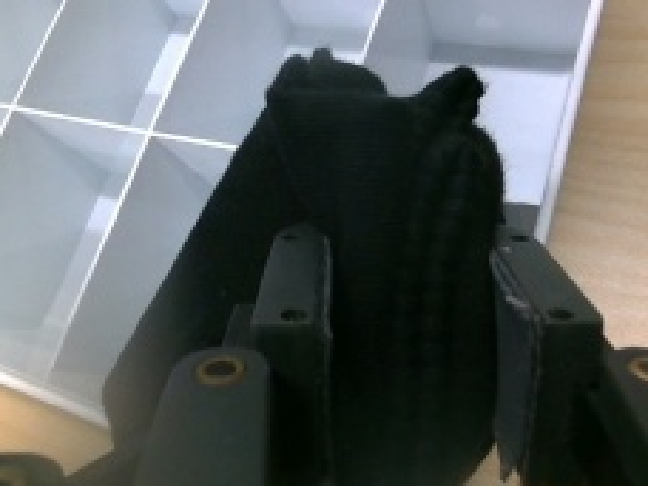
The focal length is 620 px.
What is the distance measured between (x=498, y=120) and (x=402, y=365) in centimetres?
14.8

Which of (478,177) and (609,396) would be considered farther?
(478,177)

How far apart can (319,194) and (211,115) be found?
131 mm

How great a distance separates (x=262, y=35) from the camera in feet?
0.774

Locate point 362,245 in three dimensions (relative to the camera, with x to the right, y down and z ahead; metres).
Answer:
(0.006, 0.000, 0.094)

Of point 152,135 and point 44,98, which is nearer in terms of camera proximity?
point 152,135

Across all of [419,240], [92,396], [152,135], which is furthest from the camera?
[152,135]

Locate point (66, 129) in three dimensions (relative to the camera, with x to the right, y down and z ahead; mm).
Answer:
(-89, -40, 217)

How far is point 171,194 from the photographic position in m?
0.211

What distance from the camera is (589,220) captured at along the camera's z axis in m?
0.201

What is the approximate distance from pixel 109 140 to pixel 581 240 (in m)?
0.162

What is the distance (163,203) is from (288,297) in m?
0.138

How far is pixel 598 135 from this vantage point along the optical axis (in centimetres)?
20.8

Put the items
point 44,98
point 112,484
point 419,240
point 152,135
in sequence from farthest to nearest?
point 44,98 > point 152,135 > point 419,240 > point 112,484

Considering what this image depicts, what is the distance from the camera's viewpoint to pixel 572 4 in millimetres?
183

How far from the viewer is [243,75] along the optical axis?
0.759 ft

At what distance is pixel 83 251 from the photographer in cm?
26.0

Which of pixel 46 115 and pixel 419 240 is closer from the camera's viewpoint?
pixel 419 240

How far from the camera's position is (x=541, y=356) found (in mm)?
73

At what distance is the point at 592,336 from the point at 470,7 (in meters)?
0.159

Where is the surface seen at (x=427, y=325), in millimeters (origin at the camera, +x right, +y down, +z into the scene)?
(15, 12, 91)

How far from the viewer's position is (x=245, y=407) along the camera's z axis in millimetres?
63

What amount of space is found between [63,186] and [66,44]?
55 mm
